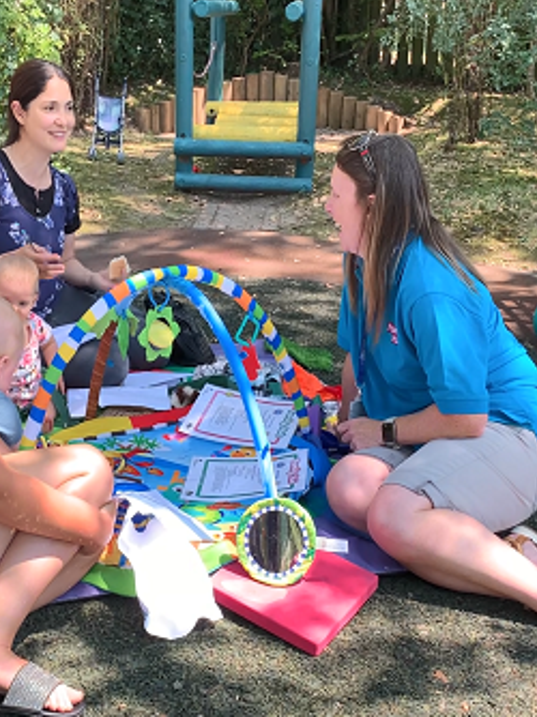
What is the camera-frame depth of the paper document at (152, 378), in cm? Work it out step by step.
Edges: (124, 379), (186, 376)
Physical size across the line of sight: about 26.4 cm
Apparent size = sqrt((186 - 124)^2 + (379 - 376)^2) = 62 px
Focal length: about 950 px
Distance = focal length * physical size / apparent size = 950 * 26.4 / 62 = 404.5 cm
